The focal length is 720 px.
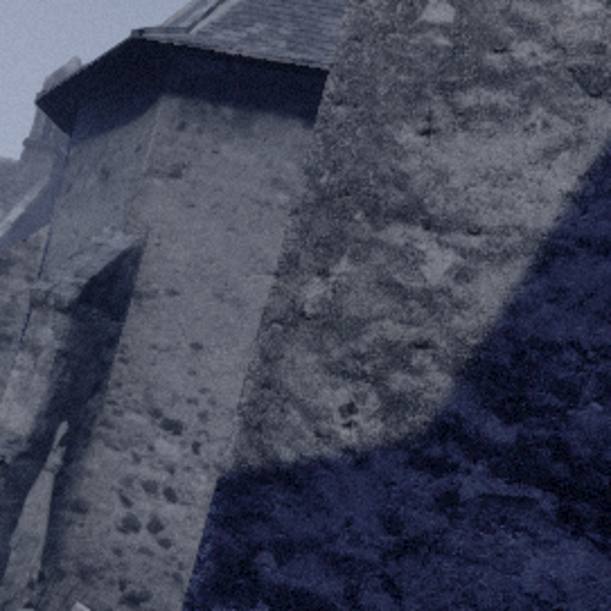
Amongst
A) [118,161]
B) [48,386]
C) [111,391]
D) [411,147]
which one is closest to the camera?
[411,147]

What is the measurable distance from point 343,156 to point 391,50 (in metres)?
0.69

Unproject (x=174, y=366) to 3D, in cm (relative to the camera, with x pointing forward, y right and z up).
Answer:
(856, -161, -74)

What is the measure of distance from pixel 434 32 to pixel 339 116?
72 centimetres

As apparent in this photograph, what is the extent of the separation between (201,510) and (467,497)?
4777 millimetres

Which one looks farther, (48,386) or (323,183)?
(48,386)

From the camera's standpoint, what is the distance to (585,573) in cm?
426

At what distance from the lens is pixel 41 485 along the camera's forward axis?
7782 mm

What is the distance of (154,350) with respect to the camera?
859 cm

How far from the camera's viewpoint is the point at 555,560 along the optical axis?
4.26m

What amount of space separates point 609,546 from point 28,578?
627 cm

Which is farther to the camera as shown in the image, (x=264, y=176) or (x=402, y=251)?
(x=264, y=176)

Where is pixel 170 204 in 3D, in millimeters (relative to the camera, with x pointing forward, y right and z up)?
(8797, -1699, 1237)

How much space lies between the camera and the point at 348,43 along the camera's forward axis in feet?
15.3

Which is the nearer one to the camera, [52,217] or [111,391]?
[111,391]

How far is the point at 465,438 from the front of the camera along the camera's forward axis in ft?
14.3

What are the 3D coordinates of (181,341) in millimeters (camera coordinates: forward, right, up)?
(8602, -1530, -444)

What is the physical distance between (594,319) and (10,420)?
597 cm

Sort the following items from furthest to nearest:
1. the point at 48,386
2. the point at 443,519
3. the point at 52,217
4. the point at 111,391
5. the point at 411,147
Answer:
1. the point at 52,217
2. the point at 111,391
3. the point at 48,386
4. the point at 411,147
5. the point at 443,519

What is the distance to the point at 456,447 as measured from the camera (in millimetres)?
4339

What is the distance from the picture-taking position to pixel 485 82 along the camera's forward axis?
4.63 m

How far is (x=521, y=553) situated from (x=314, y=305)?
178 centimetres

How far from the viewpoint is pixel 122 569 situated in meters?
8.28
